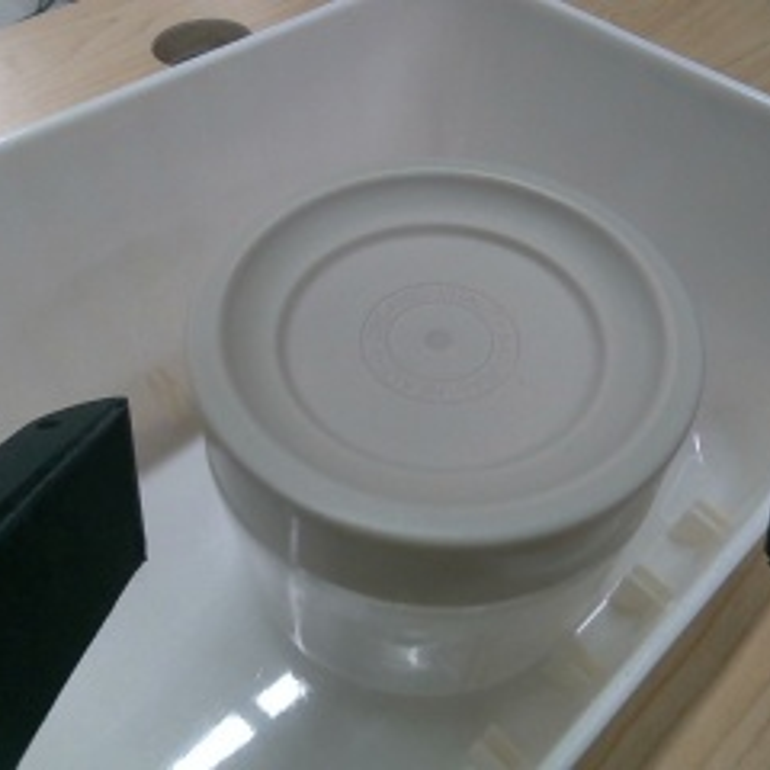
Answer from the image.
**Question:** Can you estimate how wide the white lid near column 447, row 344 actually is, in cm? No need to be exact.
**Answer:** 7 centimeters

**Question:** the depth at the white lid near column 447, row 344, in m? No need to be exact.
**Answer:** 0.11 meters

